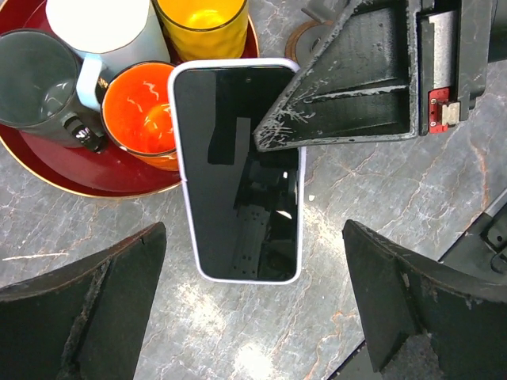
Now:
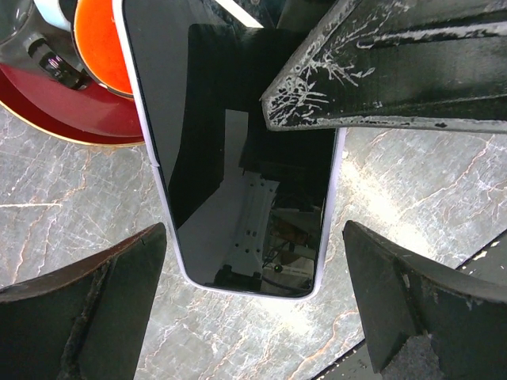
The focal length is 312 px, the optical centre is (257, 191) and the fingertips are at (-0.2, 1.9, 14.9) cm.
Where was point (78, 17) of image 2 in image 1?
[106, 97]
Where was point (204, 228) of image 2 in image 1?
[211, 242]
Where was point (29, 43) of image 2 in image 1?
[65, 120]
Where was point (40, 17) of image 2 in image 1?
[78, 101]
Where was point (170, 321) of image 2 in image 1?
[167, 359]
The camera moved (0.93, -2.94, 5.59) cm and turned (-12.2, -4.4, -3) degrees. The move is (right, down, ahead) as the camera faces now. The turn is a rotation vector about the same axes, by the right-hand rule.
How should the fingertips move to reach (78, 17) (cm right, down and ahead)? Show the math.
Match in image 1: (106, 97)
Lens distortion: small
Corrected for the turn = (106, 97) rotated by (12.2, 4.4, 3) degrees = (129, 15)
Shift in x = 129 - 78 = 51 px
Pixels from centre = 129 - 257 = -128 px
Depth = (focal length × move right - pixels from centre × move ahead) / shift = (312 × 0.93 - (-128) × 5.59) / 51 = (290.16 - (-715.52)) / 51 = 1005.68 / 51 = 19.7 cm
Right of the camera ≈ -11.5 cm
Down from the camera ≈ -11.2 cm
From the fingertips = (right, down, depth) - fingertips = (-11.5, -11.2, 19.7) - (-0.2, 1.9, 14.9) = (-11.3, -13.1, 4.8) cm
Between the fingers? no
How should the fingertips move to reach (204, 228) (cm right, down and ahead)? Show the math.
Match in image 1: (211, 242)
Lens distortion: small
Corrected for the turn = (211, 242) rotated by (12.2, 4.4, 3) degrees = (235, 173)
Shift in y = 173 - 228 = -55 px
Pixels from centre = 173 - 191 = -18 px
Depth = (focal length × move down - pixels from centre × move ahead) / shift = (312 × (-2.94) - (-18) × 5.59) / (-55) = (-917.28 - (-100.62)) / (-55) = -816.66 / (-55) = 14.8 cm
Right of the camera = (x - centre x) × depth / focal length = (204 - 257) × 14.8 / 312 = -2.5 cm
Down from the camera = (y - centre y) × depth / focal length = (228 - 191) × 14.8 / 312 = 1.8 cm
From the fingertips = (right, down, depth) - fingertips = (-2.5, 1.8, 14.8) - (-0.2, 1.9, 14.9) = (-2.3, -0.1, -0.1) cm
Between the fingers? maybe
